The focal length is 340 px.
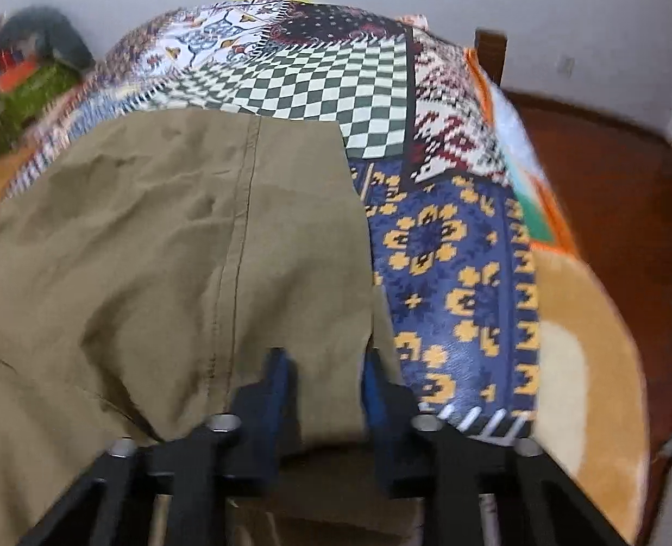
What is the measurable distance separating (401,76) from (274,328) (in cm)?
27.2

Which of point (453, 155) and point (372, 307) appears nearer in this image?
point (372, 307)

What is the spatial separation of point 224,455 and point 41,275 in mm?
147

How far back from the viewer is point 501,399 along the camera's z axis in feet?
0.395

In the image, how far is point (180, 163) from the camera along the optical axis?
0.174 m

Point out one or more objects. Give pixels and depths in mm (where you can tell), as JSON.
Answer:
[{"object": "patterned bedspread", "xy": [445, 245]}, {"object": "pants", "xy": [168, 256], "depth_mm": 136}]

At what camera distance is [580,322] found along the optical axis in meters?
0.147

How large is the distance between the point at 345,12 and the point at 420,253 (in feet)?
1.471

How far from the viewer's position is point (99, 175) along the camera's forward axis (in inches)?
6.45

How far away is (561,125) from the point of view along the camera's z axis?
1209 millimetres

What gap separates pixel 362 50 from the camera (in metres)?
0.322

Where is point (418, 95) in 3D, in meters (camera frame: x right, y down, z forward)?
(0.070, -0.148, 0.248)

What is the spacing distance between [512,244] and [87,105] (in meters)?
0.571

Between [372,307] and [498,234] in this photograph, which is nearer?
[372,307]

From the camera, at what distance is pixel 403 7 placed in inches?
38.98

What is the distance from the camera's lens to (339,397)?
11.3 centimetres

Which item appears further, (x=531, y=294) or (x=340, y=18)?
(x=340, y=18)

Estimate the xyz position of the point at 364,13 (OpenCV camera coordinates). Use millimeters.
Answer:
(48, -390, 393)
